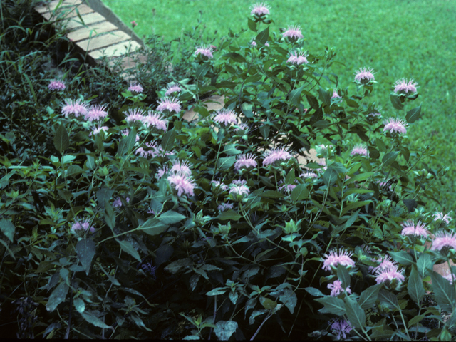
Operator: The green leaf at column 443, row 292 less wide than 0.023 metres?
[A] Yes [B] No
Robot: B
Operator: need width of the serrated leaf at column 85, row 253
[A] 0.14 metres [B] 0.07 metres [C] 0.02 metres [D] 0.04 metres
Robot: D
Operator: Give an estimate of the overall length of the green leaf at column 443, row 292.
[A] 0.28 metres [B] 0.15 metres [C] 0.52 metres [D] 0.08 metres
Robot: D
Operator: Next, the distance between the clump of flowers at column 338, row 259 and the serrated leaf at column 85, row 253.
[A] 0.51 metres [B] 0.71 metres
Robot: A
Operator: What is the longest measurement of the clump of flowers at column 338, row 259?
[A] 0.24 metres [B] 0.12 metres [C] 0.06 metres
Robot: C
